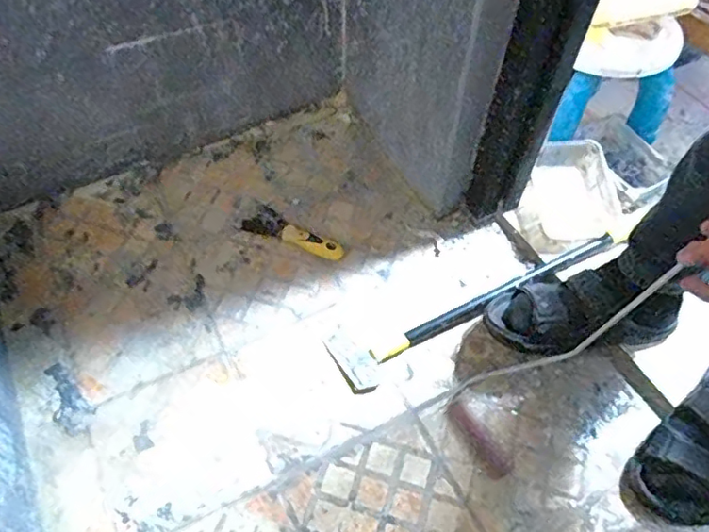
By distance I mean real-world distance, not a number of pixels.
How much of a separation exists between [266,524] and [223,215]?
49.5 cm

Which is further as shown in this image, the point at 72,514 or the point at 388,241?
the point at 388,241

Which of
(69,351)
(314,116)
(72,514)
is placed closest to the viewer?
(72,514)

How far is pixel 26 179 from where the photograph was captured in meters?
0.888

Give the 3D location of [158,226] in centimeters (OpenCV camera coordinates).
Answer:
(-32.7, -6.5, 93.6)

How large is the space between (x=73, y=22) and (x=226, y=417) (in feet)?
1.953

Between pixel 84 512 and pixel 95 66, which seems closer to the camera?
pixel 84 512

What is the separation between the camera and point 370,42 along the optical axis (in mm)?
951

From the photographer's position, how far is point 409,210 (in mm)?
967

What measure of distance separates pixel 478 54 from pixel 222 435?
0.596 m

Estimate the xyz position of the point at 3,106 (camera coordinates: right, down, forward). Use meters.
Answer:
(-0.513, -0.234, 0.819)

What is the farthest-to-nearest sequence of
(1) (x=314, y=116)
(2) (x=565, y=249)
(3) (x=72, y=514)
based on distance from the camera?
(1) (x=314, y=116) > (2) (x=565, y=249) > (3) (x=72, y=514)

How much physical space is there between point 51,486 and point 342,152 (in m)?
0.703

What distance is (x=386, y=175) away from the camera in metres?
1.017

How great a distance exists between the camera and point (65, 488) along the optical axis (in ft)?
2.298

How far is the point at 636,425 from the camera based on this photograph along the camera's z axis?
757 mm

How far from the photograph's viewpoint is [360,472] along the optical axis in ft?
2.361

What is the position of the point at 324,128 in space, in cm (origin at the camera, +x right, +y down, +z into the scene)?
(-5.7, -26.5, 108.3)

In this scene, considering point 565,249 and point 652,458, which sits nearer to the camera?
point 652,458

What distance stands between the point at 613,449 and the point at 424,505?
0.866 feet

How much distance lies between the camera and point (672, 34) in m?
0.867

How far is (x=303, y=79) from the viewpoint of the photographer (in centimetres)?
104.6

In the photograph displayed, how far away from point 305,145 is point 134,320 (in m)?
0.449
